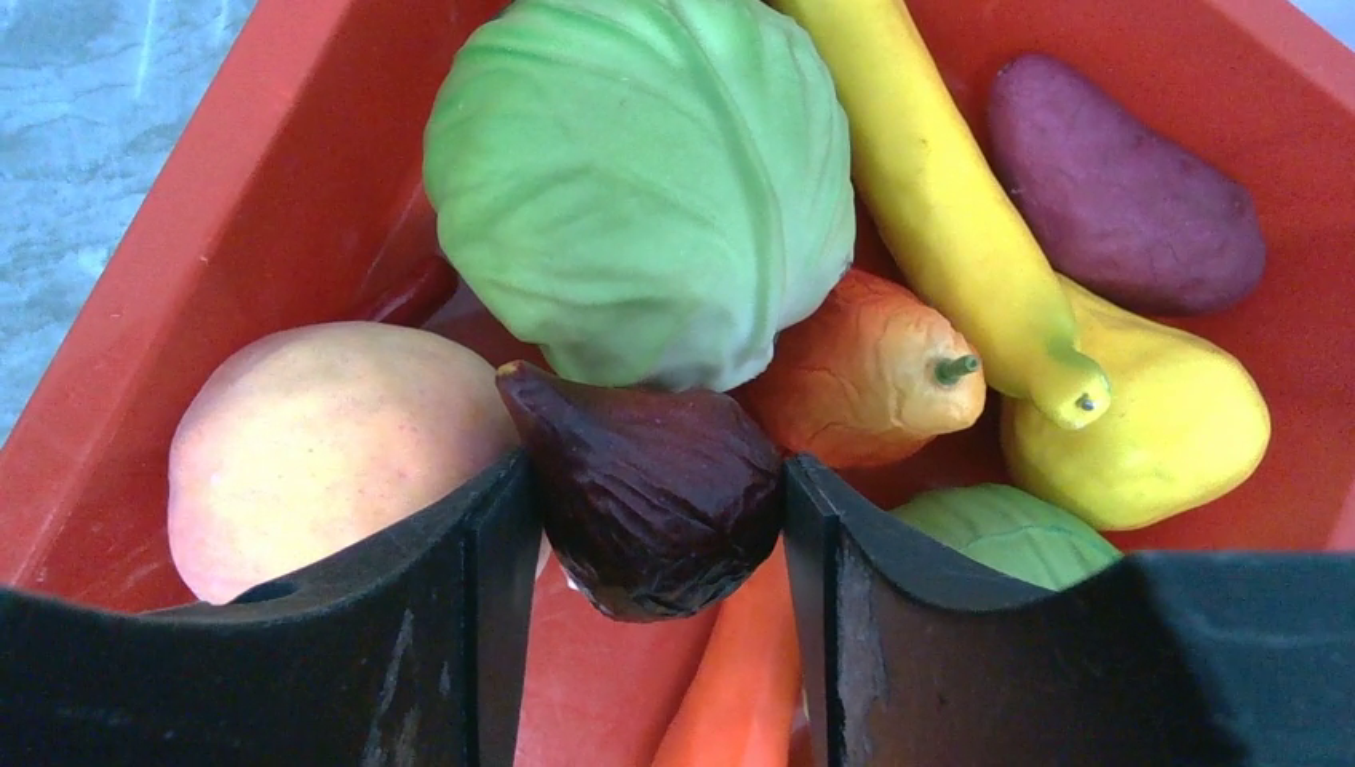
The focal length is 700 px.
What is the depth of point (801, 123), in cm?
14.0
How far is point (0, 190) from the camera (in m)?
0.182
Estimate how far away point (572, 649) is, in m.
0.210
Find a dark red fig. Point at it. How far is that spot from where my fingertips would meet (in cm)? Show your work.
Where the fingertips would meet: at (663, 467), depth: about 14.9 cm
Dark red fig: at (655, 462), depth: about 12.1 cm
Ahead = object depth - fingertip depth = 12.1 - 14.9 = -2.8 cm
Right of the fingertips: about 0.0 cm
Down from the fingertips: about -0.4 cm
Distance = sqrt(ahead^2 + right^2 + down^2) = sqrt((-2.8)^2 + 0.0^2 + (-0.4)^2) = 2.8 cm
